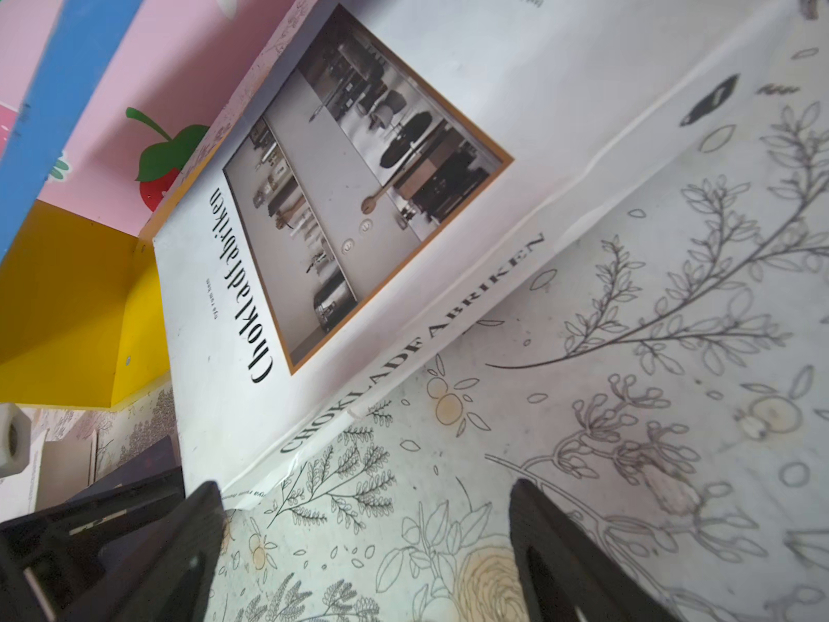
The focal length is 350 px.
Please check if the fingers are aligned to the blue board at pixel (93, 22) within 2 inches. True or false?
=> false
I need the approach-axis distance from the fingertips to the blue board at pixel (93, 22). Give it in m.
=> Roughly 0.052 meters ahead of the tips.
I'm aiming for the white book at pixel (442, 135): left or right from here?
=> Confirmed: right.
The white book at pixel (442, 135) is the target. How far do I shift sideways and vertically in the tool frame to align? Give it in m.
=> Move the gripper 0.031 meters to the right and 0.081 meters up.
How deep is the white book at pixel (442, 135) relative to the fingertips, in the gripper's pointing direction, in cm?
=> Something like 8.4 centimeters.
